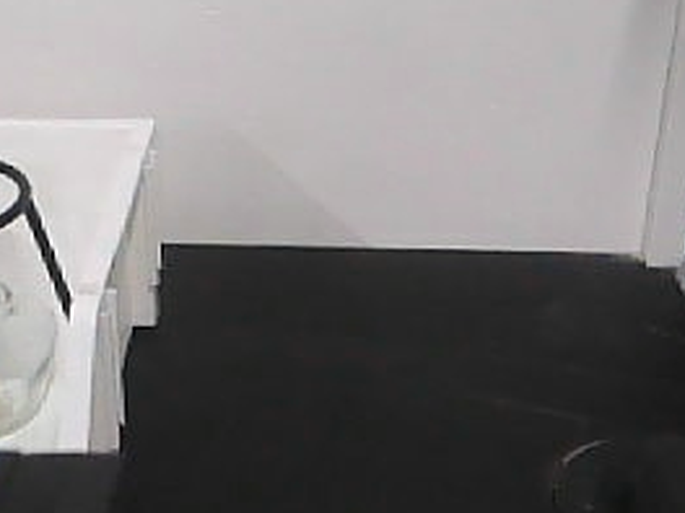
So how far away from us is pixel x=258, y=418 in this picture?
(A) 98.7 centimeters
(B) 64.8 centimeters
B
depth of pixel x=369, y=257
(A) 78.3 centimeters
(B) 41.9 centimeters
A
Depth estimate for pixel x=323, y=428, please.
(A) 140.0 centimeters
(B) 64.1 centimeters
B
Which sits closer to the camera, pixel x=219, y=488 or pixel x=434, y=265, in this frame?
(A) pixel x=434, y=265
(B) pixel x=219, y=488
B
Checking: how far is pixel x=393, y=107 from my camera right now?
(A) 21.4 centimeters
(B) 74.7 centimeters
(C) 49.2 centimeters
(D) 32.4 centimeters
B
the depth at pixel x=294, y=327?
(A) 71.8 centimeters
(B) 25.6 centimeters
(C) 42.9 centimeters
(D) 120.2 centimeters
A
